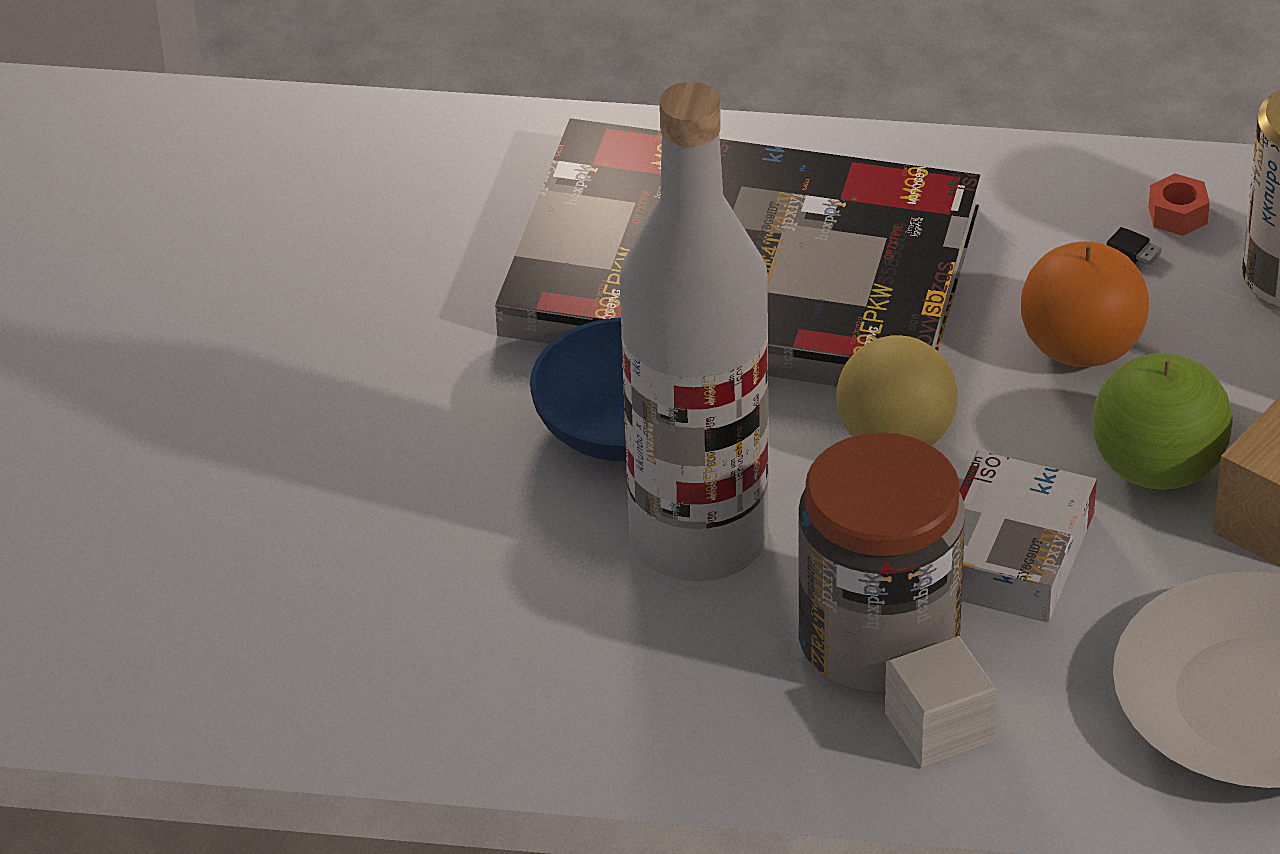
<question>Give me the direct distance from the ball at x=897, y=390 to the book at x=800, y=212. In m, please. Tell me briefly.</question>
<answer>Best guess: 0.20m.</answer>
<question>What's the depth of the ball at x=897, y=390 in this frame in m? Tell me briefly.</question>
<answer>2.21m from the camera.</answer>
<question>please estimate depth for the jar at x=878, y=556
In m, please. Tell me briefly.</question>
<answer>The depth is 2.06m.</answer>
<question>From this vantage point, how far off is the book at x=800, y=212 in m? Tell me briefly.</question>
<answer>2.37m.</answer>
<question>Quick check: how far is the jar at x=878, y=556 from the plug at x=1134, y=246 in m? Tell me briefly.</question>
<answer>Around 0.39m, point to point.</answer>
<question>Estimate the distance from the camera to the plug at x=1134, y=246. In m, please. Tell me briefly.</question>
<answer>Its depth is about 2.37m.</answer>
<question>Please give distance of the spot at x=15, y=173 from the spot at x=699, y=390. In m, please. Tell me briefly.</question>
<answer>0.56m or so.</answer>
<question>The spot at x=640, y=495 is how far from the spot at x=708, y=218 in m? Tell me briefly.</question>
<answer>Roughly 0.19m.</answer>
